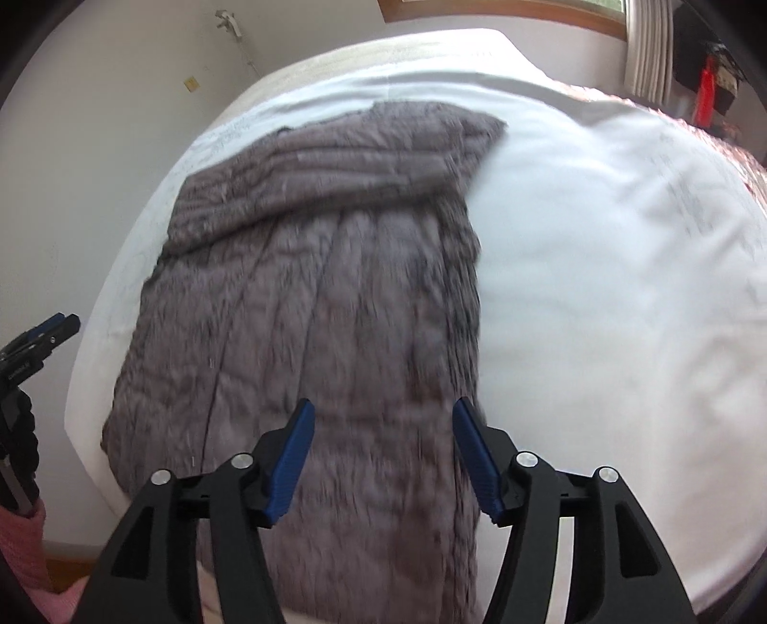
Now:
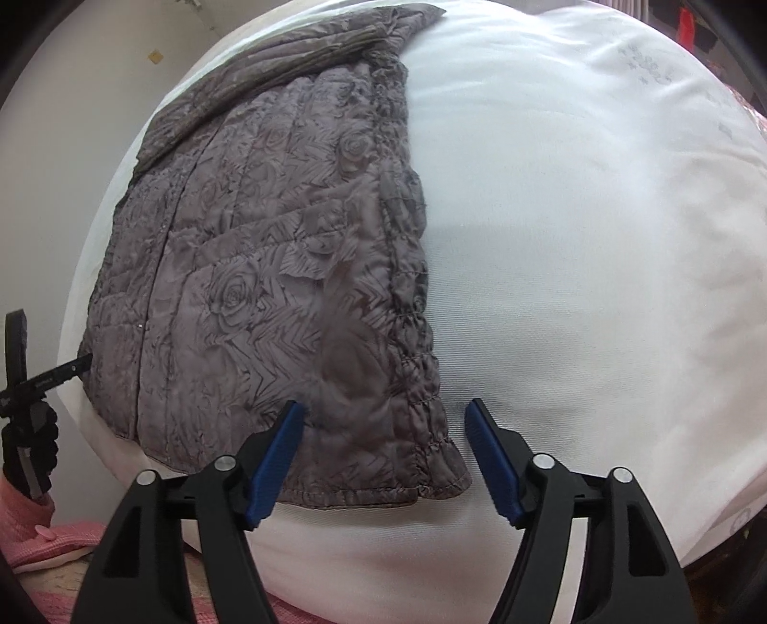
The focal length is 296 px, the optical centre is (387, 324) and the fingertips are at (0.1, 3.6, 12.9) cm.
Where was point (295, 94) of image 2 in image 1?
[357, 247]
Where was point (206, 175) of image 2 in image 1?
[260, 327]
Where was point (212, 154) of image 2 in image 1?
[264, 300]
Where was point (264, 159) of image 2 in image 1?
[329, 343]
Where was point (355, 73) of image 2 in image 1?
[424, 234]
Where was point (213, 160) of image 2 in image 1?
[266, 308]
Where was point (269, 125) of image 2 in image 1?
[331, 291]
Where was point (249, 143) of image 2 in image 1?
[308, 306]
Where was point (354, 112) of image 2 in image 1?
[428, 312]
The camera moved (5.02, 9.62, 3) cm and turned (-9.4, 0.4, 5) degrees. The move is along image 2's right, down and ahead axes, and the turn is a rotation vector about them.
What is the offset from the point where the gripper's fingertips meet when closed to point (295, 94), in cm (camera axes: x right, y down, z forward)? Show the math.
Match in image 1: (357, 247)
Lens distortion: too large to triangulate
Estimated depth ≈ 19.3 cm
Right of the camera ≈ -8.2 cm
Down from the camera ≈ -20.3 cm
From the fingertips = (right, down, depth) - fingertips = (-8.2, -20.3, 19.3) - (0.1, 3.6, 12.9) = (-8.3, -23.9, 6.4) cm
Would the fingertips close on that exact spot? no
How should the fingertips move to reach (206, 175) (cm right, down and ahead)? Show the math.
Match in image 1: (260, 327)
Lens distortion: too large to triangulate
Estimated depth ≈ 19.8 cm
Right of the camera ≈ -15.8 cm
Down from the camera ≈ -12.9 cm
From the fingertips = (right, down, depth) - fingertips = (-15.8, -12.9, 19.8) - (0.1, 3.6, 12.9) = (-15.9, -16.5, 6.9) cm
Would the fingertips close on that exact spot? no
